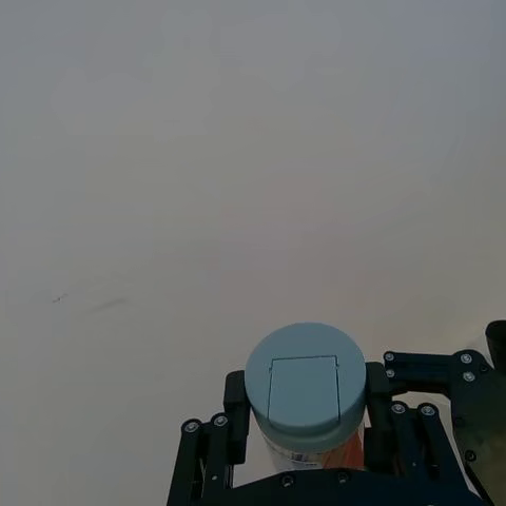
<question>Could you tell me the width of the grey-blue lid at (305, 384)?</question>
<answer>4.9 cm</answer>
